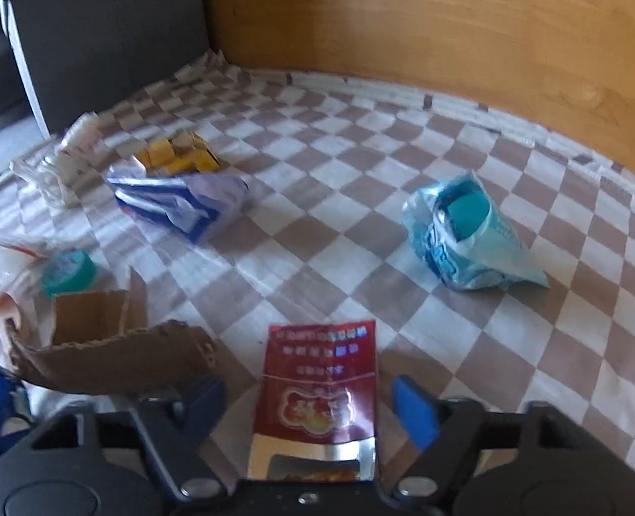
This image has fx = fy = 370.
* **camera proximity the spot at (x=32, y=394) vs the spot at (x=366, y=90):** The spot at (x=32, y=394)
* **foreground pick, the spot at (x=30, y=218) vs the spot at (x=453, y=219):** The spot at (x=453, y=219)
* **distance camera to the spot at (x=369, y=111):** 42.9 cm
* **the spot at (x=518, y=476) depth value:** 5.1 cm
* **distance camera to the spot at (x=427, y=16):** 34.5 cm
